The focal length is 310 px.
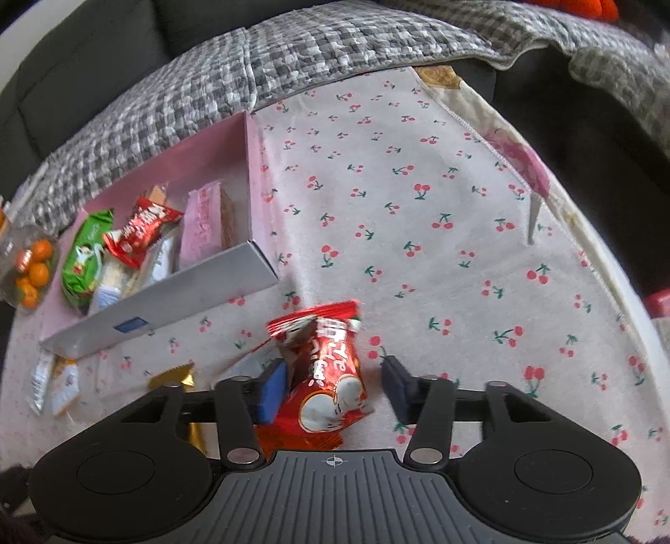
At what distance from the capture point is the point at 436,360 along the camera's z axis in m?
0.158

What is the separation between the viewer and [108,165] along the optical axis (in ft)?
1.083

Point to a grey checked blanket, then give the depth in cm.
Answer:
(251, 63), 32.1 cm

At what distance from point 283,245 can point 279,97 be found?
220 millimetres

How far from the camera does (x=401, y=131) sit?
10.29 inches

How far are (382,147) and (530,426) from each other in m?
0.254

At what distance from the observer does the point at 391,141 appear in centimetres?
25.7

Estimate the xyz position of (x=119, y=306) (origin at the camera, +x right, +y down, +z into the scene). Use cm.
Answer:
(-15.3, 1.2, 18.3)

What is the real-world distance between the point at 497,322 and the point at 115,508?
181 millimetres

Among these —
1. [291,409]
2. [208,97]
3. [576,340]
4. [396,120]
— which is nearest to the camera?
[291,409]

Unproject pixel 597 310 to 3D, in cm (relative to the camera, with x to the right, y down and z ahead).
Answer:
(16.0, 1.3, 14.1)

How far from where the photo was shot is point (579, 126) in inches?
13.08

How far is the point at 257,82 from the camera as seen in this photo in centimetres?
31.6

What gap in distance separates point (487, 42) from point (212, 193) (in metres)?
0.422

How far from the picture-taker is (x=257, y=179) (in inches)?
9.18

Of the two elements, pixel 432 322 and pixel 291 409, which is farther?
pixel 432 322

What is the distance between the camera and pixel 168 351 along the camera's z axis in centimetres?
20.3

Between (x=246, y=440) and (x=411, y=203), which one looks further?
(x=411, y=203)

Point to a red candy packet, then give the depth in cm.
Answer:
(325, 377), 11.9 cm
